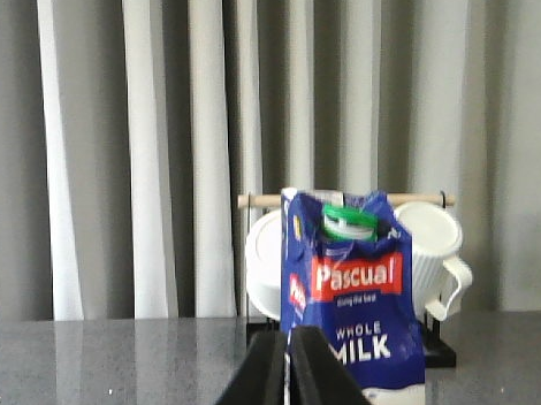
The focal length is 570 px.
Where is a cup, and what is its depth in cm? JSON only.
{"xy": [436, 232], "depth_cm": 56.6}
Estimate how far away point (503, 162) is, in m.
0.81
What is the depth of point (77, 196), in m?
0.74
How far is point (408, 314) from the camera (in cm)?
28.6
